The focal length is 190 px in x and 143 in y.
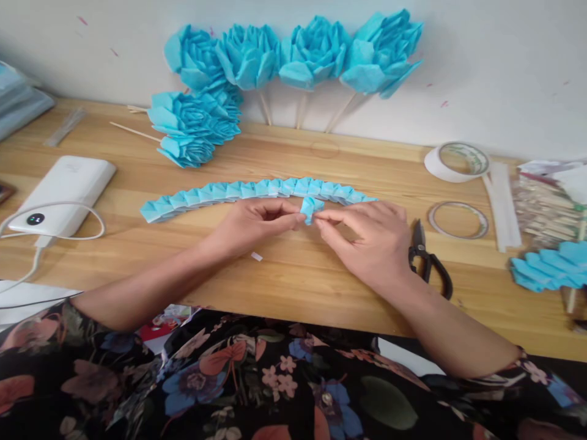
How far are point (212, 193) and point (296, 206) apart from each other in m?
0.133

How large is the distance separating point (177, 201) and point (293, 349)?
0.277 metres

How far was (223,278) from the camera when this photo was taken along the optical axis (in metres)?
0.244

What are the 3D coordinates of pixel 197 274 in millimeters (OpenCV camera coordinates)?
(-100, 75, 192)

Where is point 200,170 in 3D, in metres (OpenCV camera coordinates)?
(-0.149, -0.105, 0.294)

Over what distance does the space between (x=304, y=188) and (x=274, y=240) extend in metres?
0.113

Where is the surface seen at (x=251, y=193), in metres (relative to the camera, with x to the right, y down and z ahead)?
(-0.063, -0.051, 0.275)

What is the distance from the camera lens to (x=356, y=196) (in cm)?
29.4

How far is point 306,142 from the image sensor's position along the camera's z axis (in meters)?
0.335

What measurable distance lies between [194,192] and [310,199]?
173 mm

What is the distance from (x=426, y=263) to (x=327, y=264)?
136mm

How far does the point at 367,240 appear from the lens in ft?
0.594

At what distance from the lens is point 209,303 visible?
23.3 cm

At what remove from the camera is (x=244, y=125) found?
329mm

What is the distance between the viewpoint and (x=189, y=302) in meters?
0.232

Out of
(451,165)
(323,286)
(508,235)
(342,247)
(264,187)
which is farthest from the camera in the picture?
(451,165)

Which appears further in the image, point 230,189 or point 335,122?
point 335,122

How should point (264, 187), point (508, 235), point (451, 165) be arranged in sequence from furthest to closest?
point (451, 165)
point (508, 235)
point (264, 187)

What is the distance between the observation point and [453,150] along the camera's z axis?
359 millimetres

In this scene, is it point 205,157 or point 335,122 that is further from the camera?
point 335,122

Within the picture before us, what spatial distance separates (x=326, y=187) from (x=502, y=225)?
278 mm

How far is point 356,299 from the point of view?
0.254 m

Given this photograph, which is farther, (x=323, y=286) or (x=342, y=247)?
(x=323, y=286)
